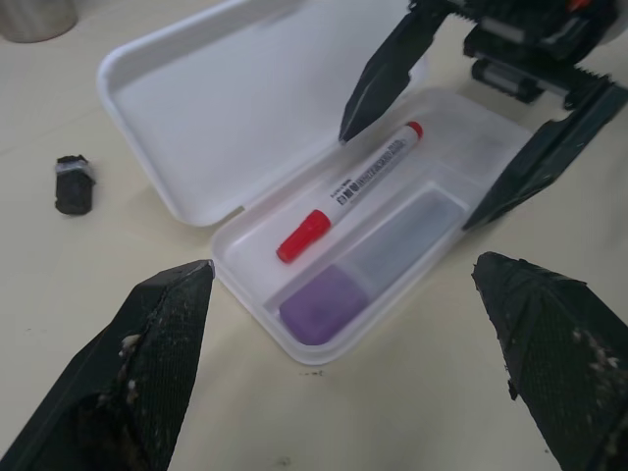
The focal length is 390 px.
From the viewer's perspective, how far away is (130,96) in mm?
164

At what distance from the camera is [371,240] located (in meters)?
0.21

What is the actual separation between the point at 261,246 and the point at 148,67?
100 millimetres

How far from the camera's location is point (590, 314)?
67mm

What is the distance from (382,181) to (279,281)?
90 millimetres

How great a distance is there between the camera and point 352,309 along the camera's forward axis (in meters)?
0.19

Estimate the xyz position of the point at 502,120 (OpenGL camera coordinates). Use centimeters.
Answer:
(12.9, 8.1, -26.8)

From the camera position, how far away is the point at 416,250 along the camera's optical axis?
0.686 ft

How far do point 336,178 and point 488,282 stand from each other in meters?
0.15

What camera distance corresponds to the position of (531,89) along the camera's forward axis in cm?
19.7

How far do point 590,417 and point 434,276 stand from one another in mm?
144

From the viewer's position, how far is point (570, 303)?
70mm

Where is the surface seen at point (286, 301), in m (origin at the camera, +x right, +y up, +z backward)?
(-0.014, -0.031, -0.189)

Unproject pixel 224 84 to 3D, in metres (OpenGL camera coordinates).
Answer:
(-0.044, 0.073, -0.187)

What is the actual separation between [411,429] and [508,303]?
0.319 ft

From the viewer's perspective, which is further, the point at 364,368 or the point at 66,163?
the point at 66,163

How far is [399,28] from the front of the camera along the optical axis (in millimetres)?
193

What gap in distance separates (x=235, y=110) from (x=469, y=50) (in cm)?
12.6

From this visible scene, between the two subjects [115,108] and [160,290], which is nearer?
[160,290]

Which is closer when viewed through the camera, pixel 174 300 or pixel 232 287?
pixel 174 300

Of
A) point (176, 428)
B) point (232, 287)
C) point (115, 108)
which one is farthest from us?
point (232, 287)

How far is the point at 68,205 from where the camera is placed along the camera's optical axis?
0.741 ft

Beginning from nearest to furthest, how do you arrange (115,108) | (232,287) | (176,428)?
(176,428) < (115,108) < (232,287)
